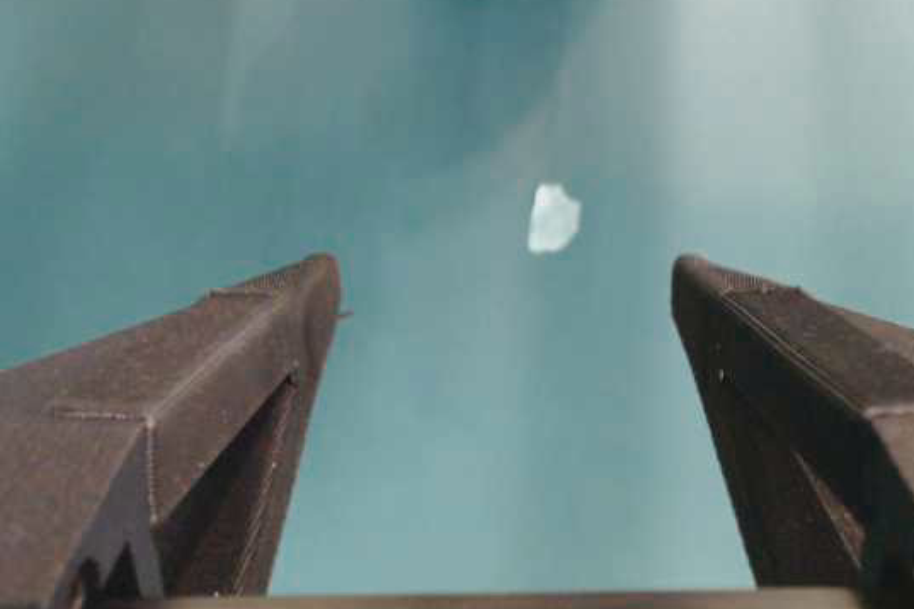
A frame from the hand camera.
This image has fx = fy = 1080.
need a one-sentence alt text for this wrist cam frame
Two dark gripper fingers reach over a shiny blue-green surface with a little whitish flake on it.
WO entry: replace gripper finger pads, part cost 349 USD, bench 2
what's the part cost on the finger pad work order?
349 USD
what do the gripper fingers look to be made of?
Dark, 3D-printed-looking plastic
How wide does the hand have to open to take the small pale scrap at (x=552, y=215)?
1.3 cm
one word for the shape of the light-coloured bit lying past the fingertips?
Irregular
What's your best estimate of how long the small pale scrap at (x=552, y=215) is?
1.8 cm
